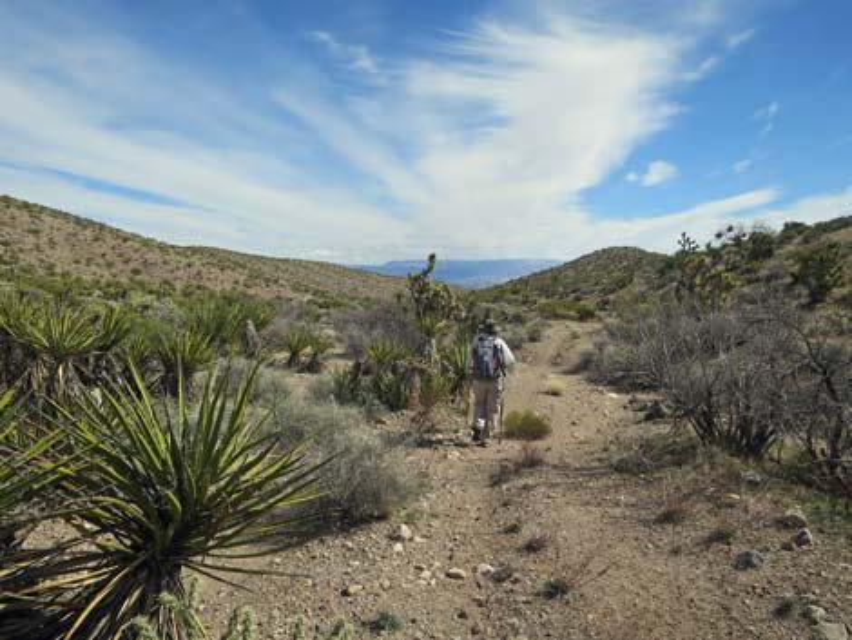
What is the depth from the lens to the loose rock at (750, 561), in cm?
422.7
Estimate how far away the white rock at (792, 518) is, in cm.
468.0
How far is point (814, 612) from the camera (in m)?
3.576
